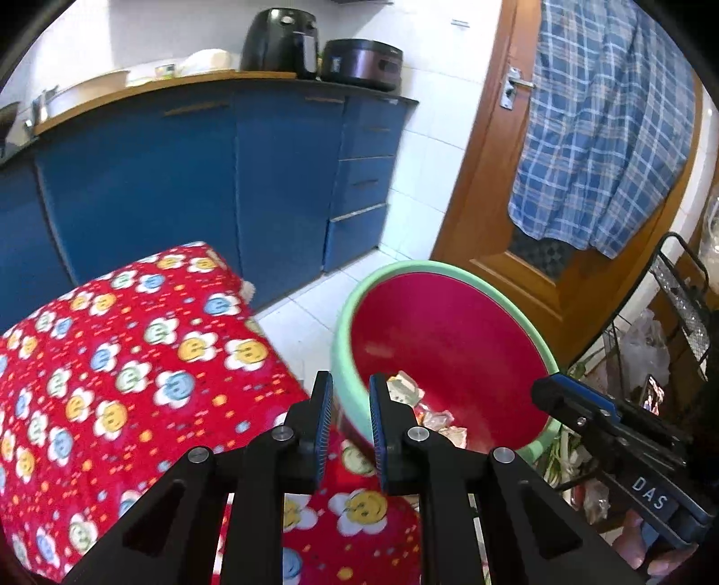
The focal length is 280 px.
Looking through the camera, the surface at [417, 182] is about 111.1 centimeters away.
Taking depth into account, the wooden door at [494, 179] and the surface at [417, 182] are 35.7 centimeters apart.
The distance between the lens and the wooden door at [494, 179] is 86.4 centimeters.
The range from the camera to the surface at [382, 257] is 139.3 centimeters.
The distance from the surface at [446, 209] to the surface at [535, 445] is 110.1 centimeters.
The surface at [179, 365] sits 21.2 centimeters from the camera.
